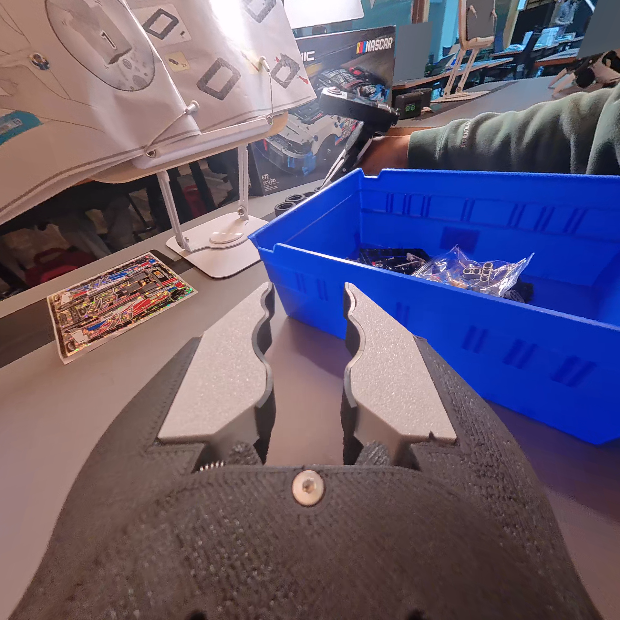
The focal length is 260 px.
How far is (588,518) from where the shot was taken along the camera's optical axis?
14.4 centimetres

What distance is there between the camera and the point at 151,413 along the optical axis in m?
0.068

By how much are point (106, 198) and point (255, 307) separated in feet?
5.962

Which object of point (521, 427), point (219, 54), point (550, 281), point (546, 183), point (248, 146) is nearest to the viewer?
point (521, 427)

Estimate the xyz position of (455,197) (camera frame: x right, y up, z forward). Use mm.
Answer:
(166, 129, 298)

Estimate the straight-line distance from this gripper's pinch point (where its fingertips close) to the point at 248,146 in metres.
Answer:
0.561

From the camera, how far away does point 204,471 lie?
0.175 feet

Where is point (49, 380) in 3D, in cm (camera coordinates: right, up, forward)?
(-27.3, -7.4, 27.3)

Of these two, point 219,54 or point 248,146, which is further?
point 248,146

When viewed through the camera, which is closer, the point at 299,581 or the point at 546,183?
the point at 299,581

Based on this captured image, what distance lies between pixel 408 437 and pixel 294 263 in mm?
173

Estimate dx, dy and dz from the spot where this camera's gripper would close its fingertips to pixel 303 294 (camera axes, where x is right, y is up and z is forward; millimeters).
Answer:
(-6, 0, 92)

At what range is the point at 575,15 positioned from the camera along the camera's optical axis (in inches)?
147.80

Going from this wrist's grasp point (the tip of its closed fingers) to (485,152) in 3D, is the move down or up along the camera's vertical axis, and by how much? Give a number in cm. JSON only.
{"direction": "up", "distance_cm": 19.4}

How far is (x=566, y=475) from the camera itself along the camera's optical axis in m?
0.160

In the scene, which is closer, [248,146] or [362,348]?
[362,348]

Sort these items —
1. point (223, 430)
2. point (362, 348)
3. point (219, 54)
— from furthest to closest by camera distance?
point (219, 54)
point (362, 348)
point (223, 430)

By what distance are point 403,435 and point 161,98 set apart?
39.8 centimetres

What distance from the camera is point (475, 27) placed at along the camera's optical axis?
900mm

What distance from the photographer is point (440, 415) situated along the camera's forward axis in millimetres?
68

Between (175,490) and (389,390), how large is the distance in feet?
0.183

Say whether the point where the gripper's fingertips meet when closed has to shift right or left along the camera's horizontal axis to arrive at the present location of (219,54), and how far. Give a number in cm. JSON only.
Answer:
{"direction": "left", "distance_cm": 11.7}

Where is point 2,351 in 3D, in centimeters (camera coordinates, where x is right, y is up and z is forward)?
(-37.7, -5.1, 31.9)

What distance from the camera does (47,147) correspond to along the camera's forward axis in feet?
0.776

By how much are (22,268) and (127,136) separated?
1942mm

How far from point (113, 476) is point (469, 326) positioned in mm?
174

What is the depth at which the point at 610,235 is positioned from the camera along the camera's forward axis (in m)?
0.241
